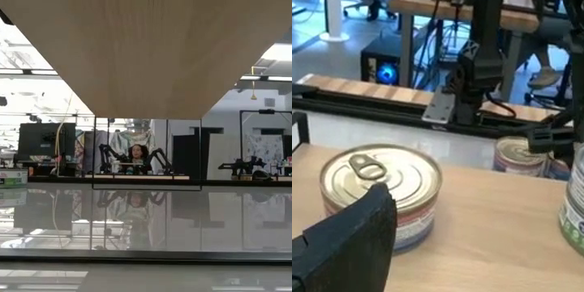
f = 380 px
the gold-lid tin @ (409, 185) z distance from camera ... 27 cm
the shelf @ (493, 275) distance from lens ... 26 cm
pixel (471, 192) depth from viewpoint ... 34 cm
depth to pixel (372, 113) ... 77 cm
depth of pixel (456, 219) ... 31 cm
